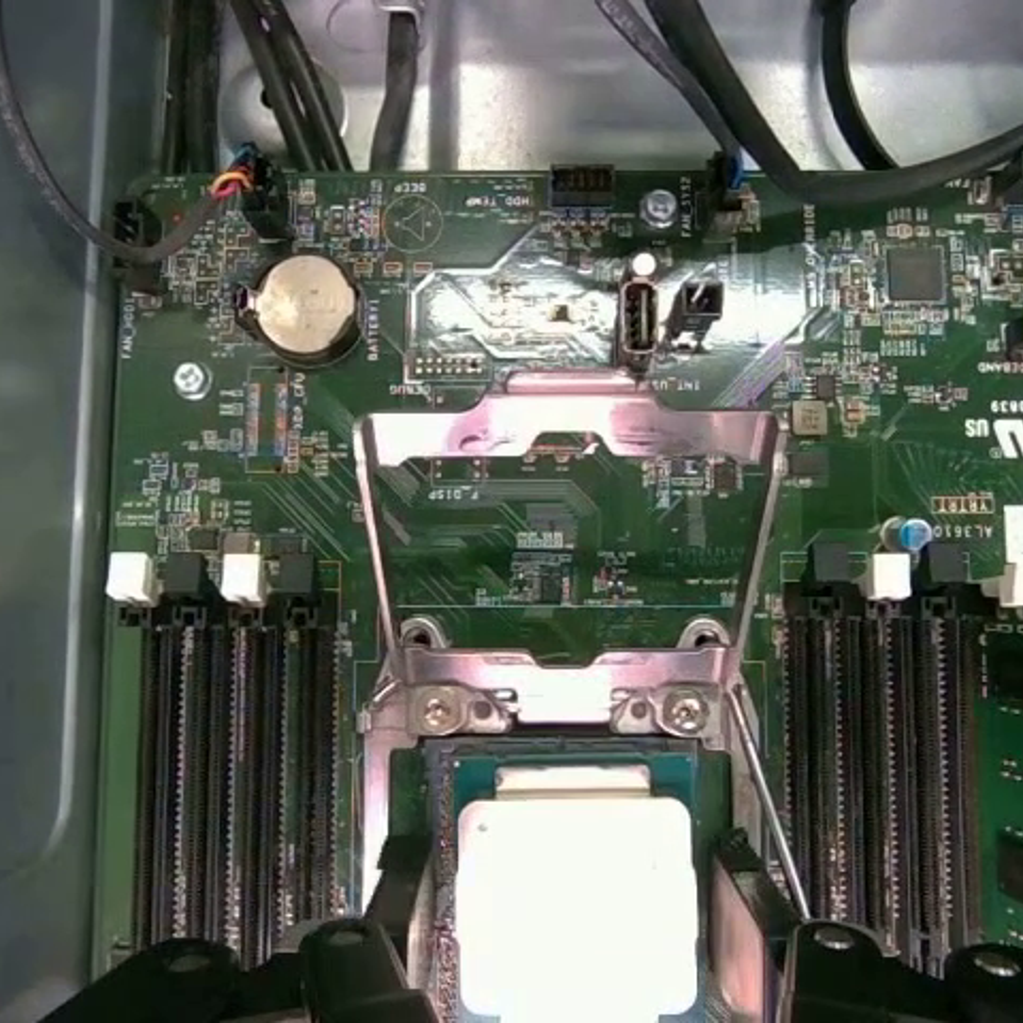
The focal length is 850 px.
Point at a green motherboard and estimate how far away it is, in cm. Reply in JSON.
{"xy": [975, 361], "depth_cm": 16.9}
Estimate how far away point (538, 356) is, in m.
0.171
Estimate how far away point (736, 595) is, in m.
0.166
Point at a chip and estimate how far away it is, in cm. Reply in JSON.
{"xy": [917, 278], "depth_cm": 17.1}
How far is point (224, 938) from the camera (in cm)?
16.0
